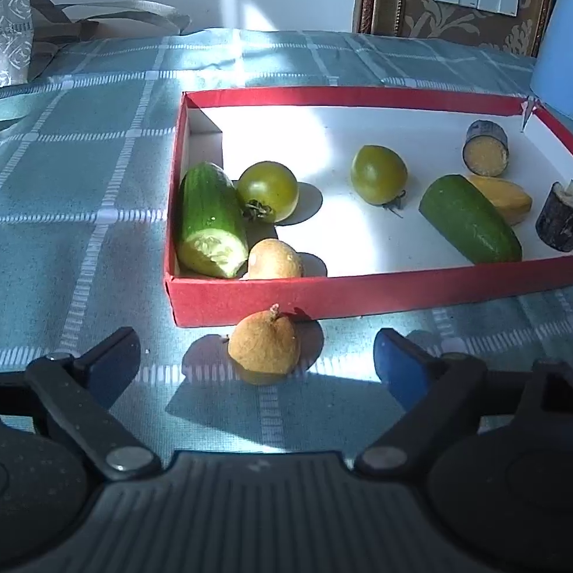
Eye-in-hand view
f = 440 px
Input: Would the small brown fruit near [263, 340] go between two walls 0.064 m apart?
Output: Yes
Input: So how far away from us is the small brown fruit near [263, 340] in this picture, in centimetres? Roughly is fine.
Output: 16 cm
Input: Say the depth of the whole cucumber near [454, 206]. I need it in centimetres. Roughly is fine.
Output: 22 cm
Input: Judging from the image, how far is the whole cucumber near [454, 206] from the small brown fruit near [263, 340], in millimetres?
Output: 132 mm
